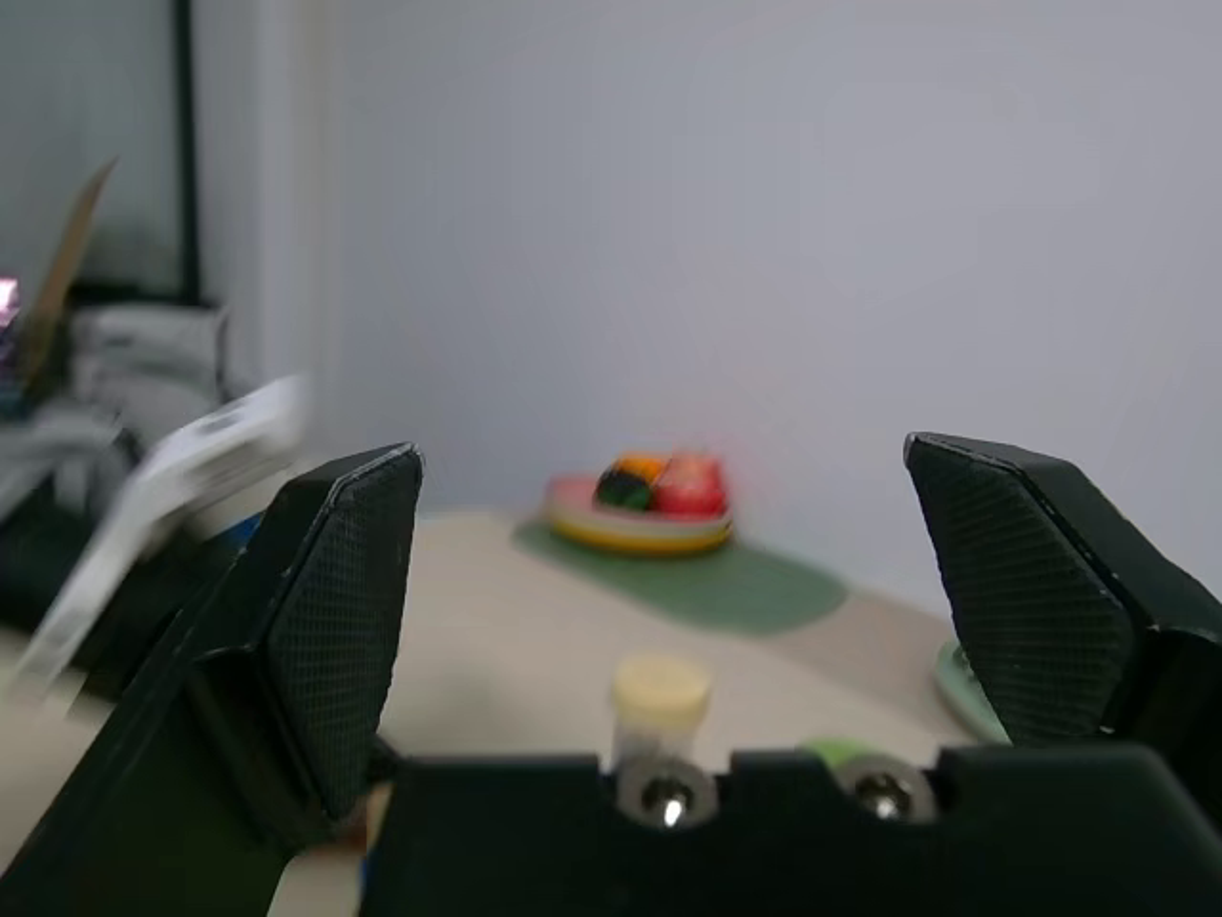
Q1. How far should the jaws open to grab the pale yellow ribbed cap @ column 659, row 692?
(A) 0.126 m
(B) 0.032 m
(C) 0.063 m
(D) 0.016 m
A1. (B)

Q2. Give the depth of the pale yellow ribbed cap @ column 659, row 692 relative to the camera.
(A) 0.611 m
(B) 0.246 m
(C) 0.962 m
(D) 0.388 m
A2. (B)

